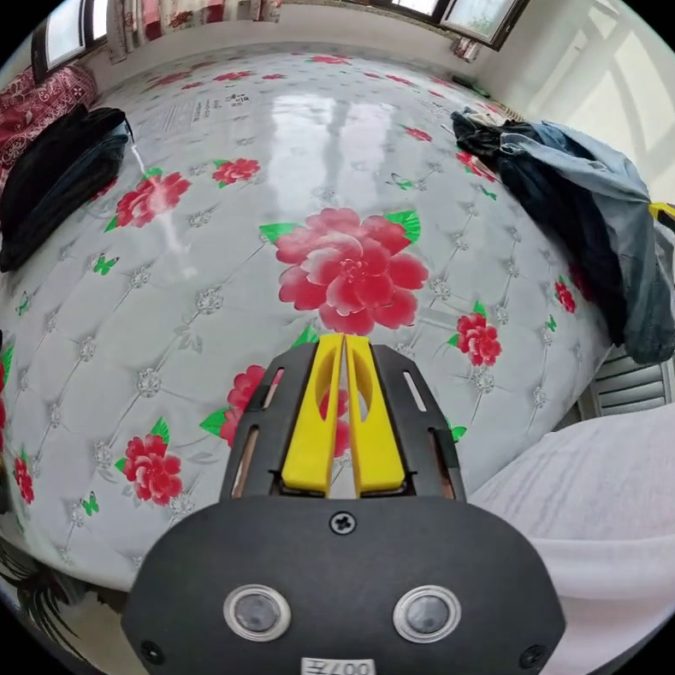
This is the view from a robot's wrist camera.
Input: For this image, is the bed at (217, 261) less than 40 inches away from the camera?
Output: yes
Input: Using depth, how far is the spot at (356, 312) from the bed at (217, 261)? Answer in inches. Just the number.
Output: 10.3
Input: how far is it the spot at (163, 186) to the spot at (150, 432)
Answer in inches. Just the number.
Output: 21.4
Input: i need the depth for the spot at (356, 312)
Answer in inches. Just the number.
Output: 15.3
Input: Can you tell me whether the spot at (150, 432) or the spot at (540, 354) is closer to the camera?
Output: spot at (150, 432)
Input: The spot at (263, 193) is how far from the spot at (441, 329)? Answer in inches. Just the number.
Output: 17.9
